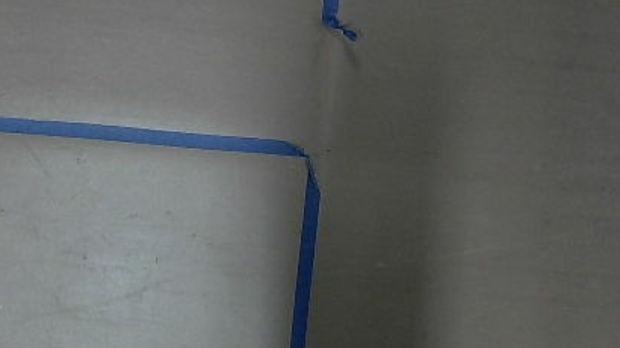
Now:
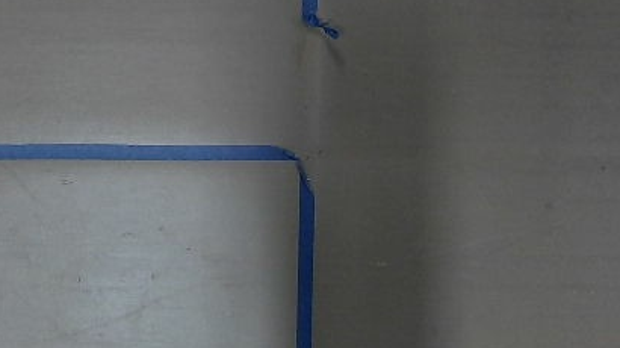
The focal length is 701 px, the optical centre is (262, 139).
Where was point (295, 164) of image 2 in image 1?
[304, 160]
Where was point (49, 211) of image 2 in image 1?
[60, 187]
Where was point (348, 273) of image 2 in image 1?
[347, 271]
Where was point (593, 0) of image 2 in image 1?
[606, 24]
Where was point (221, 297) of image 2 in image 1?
[221, 284]
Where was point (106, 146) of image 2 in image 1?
[122, 128]
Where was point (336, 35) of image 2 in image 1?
[354, 38]
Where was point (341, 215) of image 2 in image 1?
[344, 214]
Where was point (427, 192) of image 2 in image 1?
[430, 198]
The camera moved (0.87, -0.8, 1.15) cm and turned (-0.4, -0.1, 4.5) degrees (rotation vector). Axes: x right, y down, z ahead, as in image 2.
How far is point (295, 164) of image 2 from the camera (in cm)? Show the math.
Match in image 1: (304, 160)
Lens distortion: small
With the camera's turn undone = (304, 160) rotated by (0.4, 0.1, -4.5) degrees = (307, 152)
Shift in x = 307 − 295 = 12 px
Pixels from centre = 307 − 262 = 45 px
Depth = (focal length × move right − pixels from centre × move ahead) ÷ shift = (701 × 0.87 − 45 × 1.15) ÷ 12 = (609.87 − 51.75) ÷ 12 = 558.12 ÷ 12 = 46.5 cm
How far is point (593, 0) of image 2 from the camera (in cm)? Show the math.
Match in image 1: (606, 24)
Lens distortion: small
With the camera's turn undone = (606, 24) rotated by (0.4, 0.1, -4.5) degrees = (598, -8)
Shift in y = -8 − 0 = -8 px, too small to triangulate
Depth by eye ≈ 45.1 cm
